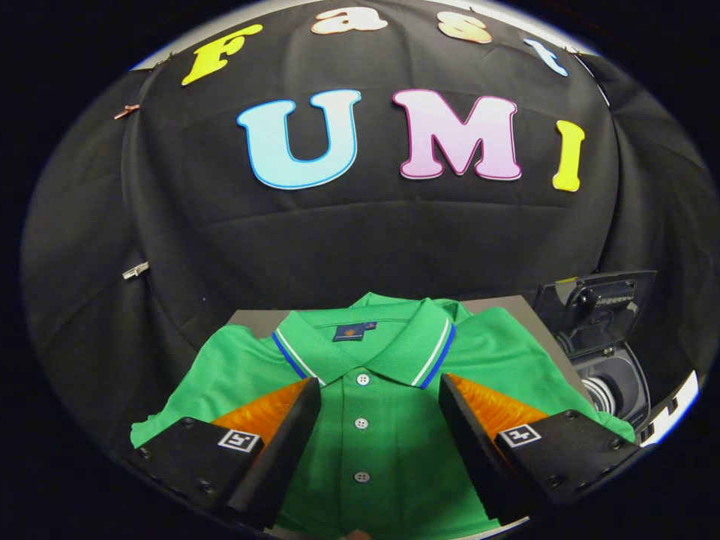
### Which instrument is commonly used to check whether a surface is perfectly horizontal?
A spirit level

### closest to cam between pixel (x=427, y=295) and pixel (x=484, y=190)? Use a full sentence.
For pixel (x=427, y=295) versus pixel (x=484, y=190), closer to the camera is pixel (x=484, y=190).

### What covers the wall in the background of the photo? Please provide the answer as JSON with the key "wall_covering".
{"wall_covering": "black cloth"}

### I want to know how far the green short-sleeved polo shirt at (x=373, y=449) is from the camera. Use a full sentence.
From where the picture was taken, the green short-sleeved polo shirt at (x=373, y=449) is about 113 millimetres away.

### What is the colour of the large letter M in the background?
The large letter M is pink.

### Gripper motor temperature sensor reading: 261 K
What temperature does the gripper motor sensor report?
The gripper motor sensor reports a temperature of 261 K.

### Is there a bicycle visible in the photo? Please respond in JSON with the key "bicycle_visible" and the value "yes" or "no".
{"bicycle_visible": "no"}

